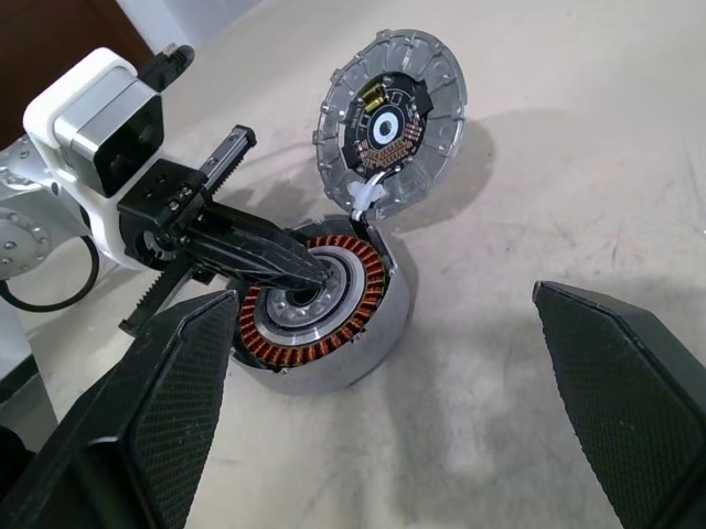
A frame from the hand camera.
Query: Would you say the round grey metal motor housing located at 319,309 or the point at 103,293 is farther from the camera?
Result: The point at 103,293
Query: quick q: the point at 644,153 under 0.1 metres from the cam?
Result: No
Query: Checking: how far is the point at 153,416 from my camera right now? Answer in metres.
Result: About 0.063 metres
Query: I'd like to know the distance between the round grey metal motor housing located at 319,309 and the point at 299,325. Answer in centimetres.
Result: About 1.2 centimetres
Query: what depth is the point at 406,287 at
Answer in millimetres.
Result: About 205 millimetres
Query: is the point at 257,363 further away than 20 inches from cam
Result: No
